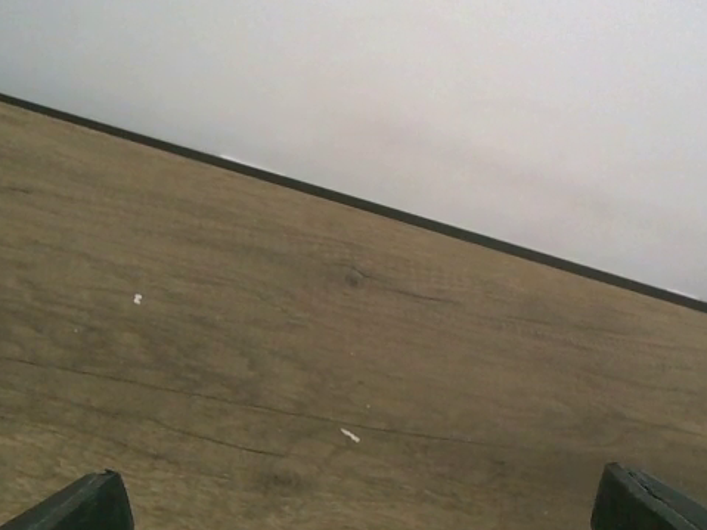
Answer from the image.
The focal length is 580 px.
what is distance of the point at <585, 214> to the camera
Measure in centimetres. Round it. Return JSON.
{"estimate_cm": 62}

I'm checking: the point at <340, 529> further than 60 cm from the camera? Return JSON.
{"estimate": false}

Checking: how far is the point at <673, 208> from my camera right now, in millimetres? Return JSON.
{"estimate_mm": 608}

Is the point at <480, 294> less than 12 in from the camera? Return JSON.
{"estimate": false}

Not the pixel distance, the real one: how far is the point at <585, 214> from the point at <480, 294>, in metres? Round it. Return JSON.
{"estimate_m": 0.16}

